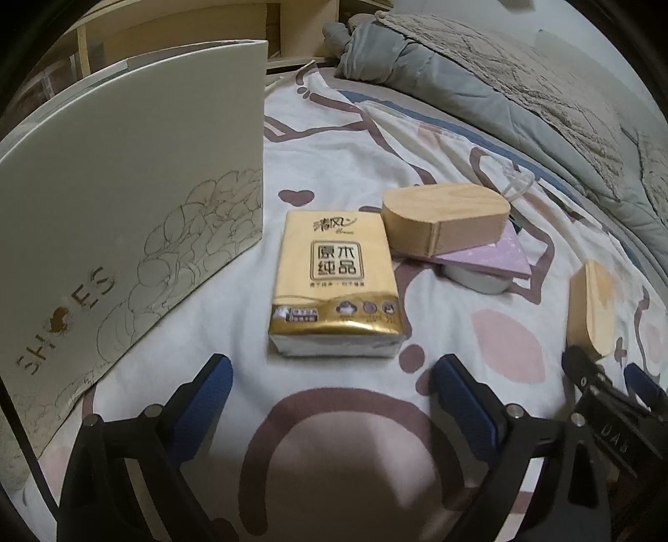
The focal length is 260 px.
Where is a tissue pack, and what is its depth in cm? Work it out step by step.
Position in the image: (334, 288)
Endpoints: (274, 282), (396, 284)
Size in pixels = √((396 − 274)² + (284 − 282)²) = 122 px
Actual size ≈ 5.1 cm
Distance from the camera = focal length × actual size / size in pixels = 260 × 5.1 / 122 = 10.9 cm
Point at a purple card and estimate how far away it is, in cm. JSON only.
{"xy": [489, 257], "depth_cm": 13.1}
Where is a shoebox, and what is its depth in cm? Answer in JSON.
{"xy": [125, 217], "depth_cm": 6.5}
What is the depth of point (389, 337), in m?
0.10
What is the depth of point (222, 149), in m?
0.09
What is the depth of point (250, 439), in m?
0.09
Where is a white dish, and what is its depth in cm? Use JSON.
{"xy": [476, 282], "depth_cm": 13.4}
